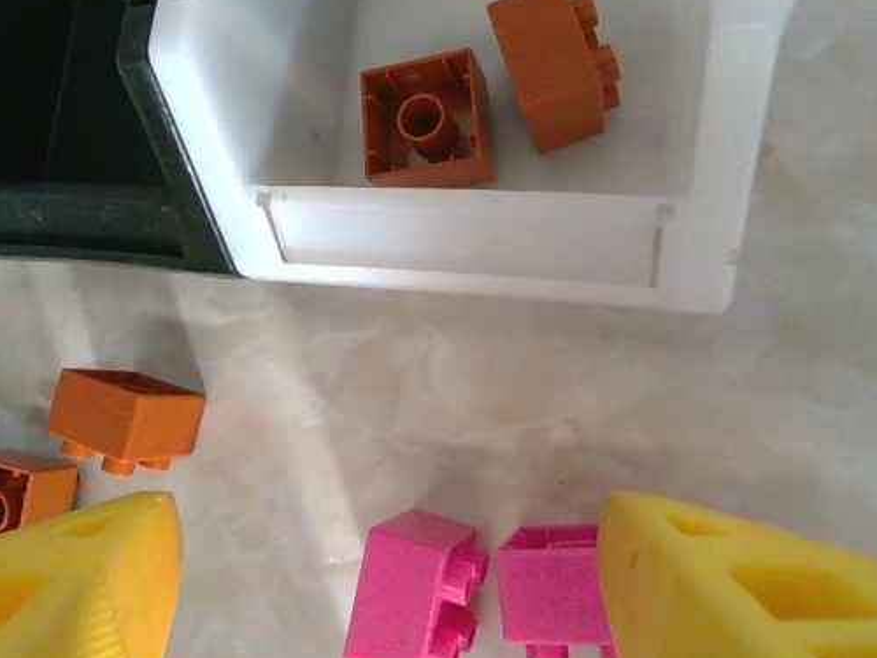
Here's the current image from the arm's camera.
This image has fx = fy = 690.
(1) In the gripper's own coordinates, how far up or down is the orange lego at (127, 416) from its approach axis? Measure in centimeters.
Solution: down 4.8
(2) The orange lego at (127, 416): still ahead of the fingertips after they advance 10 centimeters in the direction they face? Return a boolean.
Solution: false
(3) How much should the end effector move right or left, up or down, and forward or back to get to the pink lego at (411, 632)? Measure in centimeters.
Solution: right 0.5, then down 6.9, then forward 3.5
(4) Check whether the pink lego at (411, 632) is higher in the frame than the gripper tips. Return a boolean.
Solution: false
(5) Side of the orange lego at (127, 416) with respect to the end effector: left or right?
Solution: left
